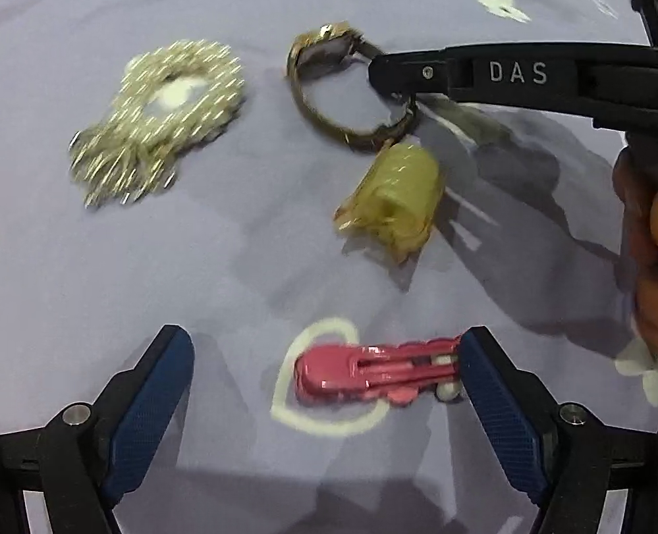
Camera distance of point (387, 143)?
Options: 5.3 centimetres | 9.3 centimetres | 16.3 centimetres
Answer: 16.3 centimetres
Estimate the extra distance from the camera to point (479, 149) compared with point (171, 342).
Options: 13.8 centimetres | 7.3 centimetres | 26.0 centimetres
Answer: 7.3 centimetres
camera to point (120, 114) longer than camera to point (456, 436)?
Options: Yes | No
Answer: Yes
